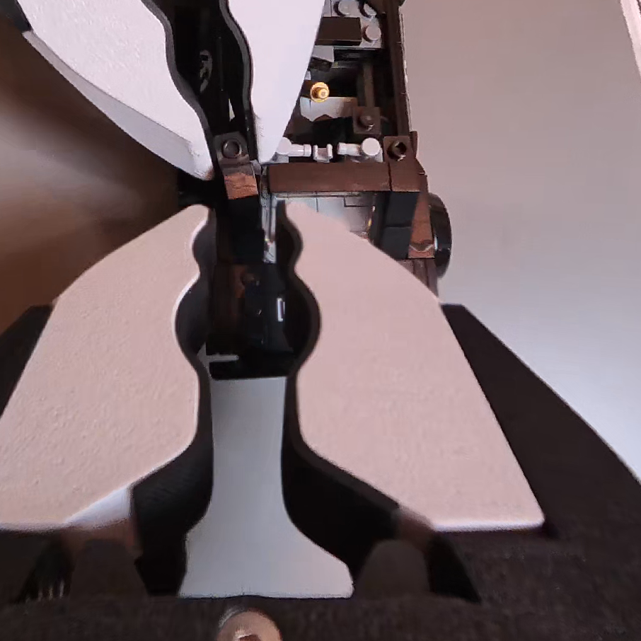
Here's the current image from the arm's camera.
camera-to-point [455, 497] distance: 7 cm
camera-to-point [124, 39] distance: 10 cm
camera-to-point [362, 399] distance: 8 cm
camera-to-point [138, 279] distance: 10 cm
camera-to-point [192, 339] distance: 10 cm
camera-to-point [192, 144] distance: 12 cm
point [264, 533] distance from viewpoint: 18 cm
